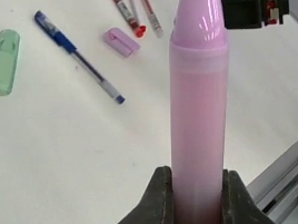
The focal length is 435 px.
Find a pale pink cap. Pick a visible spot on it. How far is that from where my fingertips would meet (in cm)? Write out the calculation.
Where the fingertips would meet: at (204, 179), depth ≈ 14.9 cm
Pale pink cap: at (120, 41), depth ≈ 54.0 cm
Forward = object depth − fingertip depth = 54.0 − 14.9 = 39.1 cm
Right of the fingertips ≈ -10.9 cm
Down from the fingertips ≈ -12.1 cm
Total distance = √(forward² + right² + down²) = √(39.1² + (-10.9)² + (-12.1)²) = 42.4 cm
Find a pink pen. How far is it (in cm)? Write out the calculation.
Location: (197, 97)
Opposite edges: (170, 107), (226, 107)
Size in the image = 226 − 170 = 56 px
Actual size ≈ 1.4 cm
Depth = focal length × actual size ÷ size in the image = 435 × 1.4 ÷ 56 = 10.9 cm
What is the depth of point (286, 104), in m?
0.673
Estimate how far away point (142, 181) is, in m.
0.466
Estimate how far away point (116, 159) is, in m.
0.463
